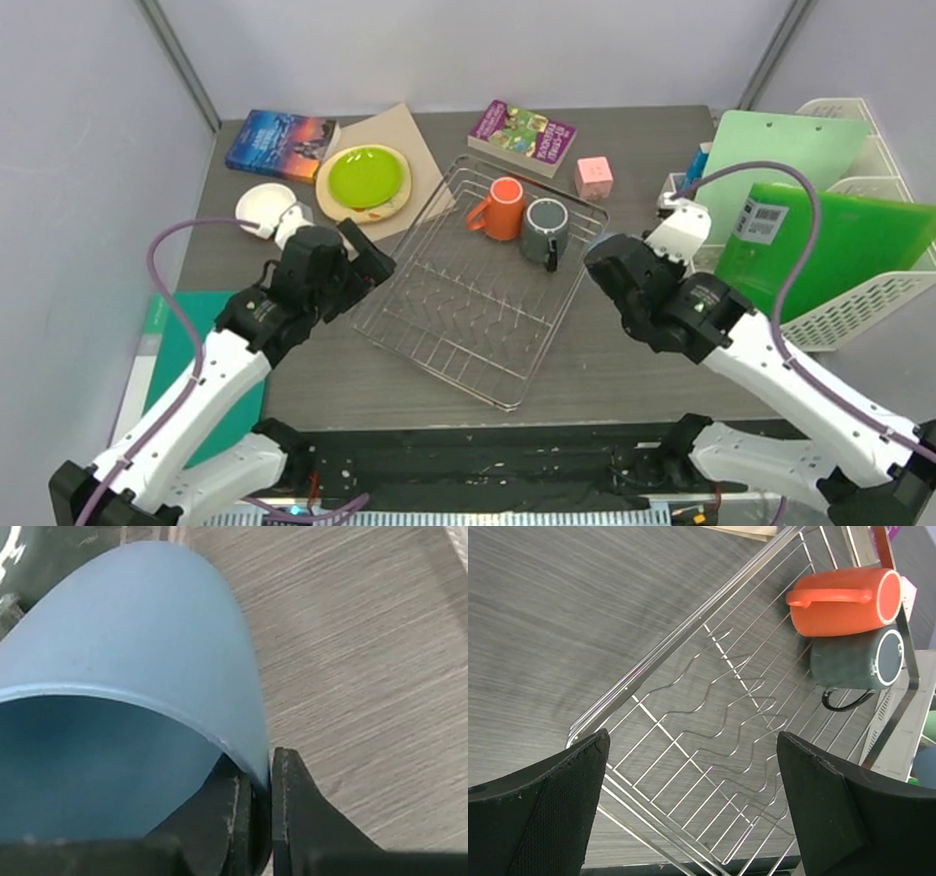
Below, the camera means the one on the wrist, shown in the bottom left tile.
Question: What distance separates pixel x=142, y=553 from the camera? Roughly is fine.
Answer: 0.16 meters.

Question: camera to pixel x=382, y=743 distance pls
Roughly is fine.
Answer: 0.34 meters.

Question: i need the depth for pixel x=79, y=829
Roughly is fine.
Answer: 0.16 meters.

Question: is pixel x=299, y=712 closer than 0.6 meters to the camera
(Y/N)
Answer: Y.

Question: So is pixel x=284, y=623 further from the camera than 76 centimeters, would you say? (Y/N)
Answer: N.

